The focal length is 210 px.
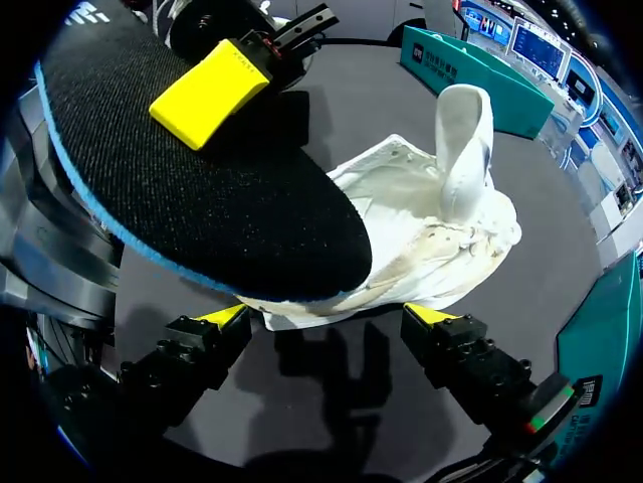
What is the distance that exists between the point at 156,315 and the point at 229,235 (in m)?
0.235

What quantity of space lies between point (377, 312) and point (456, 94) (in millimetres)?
178

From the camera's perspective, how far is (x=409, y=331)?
106mm

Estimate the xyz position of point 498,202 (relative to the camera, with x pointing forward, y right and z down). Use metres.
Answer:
(0.152, 0.164, -0.028)

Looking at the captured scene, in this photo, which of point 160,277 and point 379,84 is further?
point 379,84

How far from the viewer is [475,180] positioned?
0.232ft

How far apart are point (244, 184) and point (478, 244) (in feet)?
0.525

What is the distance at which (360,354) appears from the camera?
16.3 cm

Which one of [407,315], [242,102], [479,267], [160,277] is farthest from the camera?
[160,277]

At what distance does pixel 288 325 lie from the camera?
170mm

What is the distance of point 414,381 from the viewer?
0.479 feet

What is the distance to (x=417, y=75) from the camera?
423 millimetres

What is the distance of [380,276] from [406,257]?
1.6cm

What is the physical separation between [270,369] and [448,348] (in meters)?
0.156

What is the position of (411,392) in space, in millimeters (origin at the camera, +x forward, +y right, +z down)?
(141, 78, 146)

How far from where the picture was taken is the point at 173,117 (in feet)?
0.131

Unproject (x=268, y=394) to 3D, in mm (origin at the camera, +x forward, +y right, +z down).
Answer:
(146, -51, 147)

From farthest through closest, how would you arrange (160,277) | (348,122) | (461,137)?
(348,122) > (160,277) > (461,137)

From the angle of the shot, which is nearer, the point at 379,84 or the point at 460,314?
the point at 460,314

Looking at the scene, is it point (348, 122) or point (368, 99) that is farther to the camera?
point (368, 99)

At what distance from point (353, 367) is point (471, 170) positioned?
0.172 meters

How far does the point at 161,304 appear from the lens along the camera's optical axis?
7.19 inches

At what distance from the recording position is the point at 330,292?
0.076 meters
